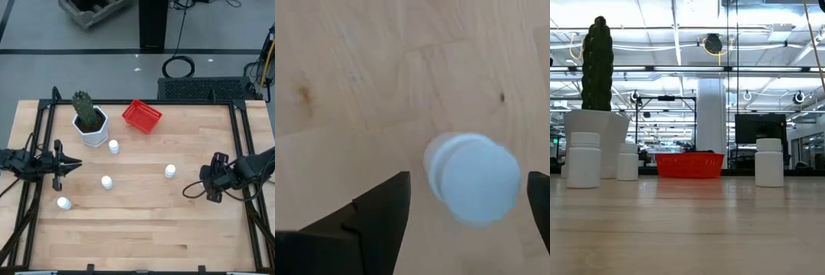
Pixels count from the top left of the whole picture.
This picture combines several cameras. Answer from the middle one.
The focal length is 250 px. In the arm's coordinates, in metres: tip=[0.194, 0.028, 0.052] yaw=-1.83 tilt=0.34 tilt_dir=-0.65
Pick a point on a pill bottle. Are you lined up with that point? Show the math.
Pill bottle: at (471, 177)
Where the gripper would land: (468, 181)
Error right in the picture ≈ -0.001 m
Error up in the picture ≈ 0.004 m
Picture right, in the arm's axes = (cos(yaw), sin(yaw)) = (cos(-1.83), sin(-1.83)) = (-0.256, -0.967)
Picture up, in the arm's axes = (-sin(yaw), cos(yaw)) = (0.967, -0.256)
Move = error right × picture right + error up × picture up = -0.001 × (-0.256, -0.967) + 0.004 × (0.967, -0.256) = (0.004, 0.000) m
Goal = tip + move = (0.194, 0.028) + (0.004, 0.000) = (0.198, 0.028) m
Length of the move = √(0.004² + 0.000²) = 0.004 m
Lined up (within 0.02 m)? 0.004 < 0.02, so yes
